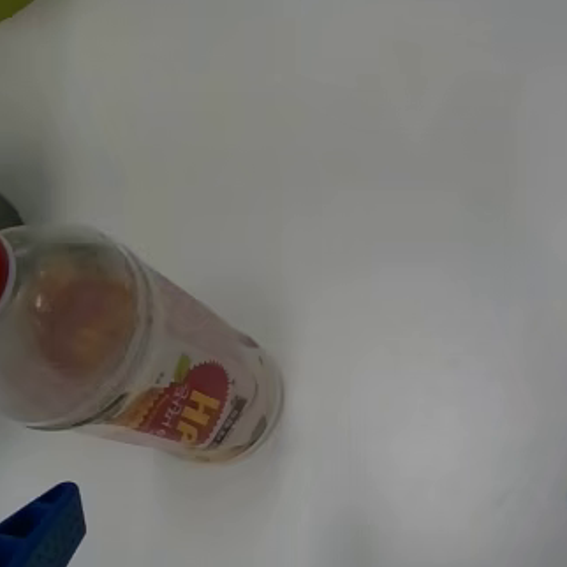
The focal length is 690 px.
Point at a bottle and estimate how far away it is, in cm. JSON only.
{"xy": [104, 353], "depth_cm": 20.8}
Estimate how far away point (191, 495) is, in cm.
34.7
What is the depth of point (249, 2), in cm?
43.2
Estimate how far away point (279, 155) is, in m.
0.395
